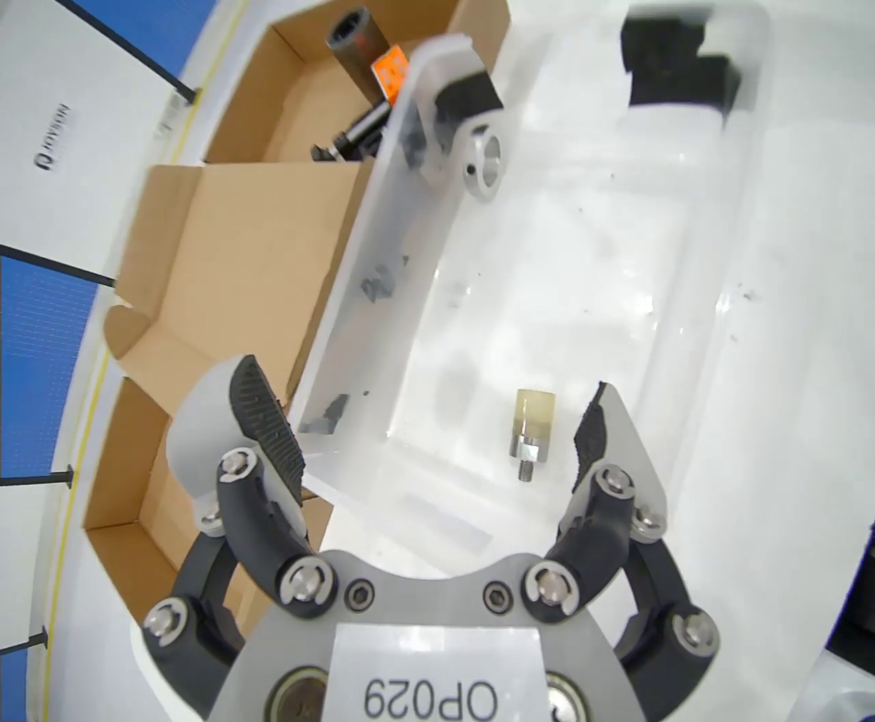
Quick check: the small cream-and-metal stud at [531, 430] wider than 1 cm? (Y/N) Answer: Y
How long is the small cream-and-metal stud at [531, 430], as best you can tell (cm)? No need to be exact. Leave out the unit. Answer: 6
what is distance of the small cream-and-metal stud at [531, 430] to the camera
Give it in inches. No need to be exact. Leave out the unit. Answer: 8
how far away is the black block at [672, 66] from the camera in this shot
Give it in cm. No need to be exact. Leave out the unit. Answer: 16
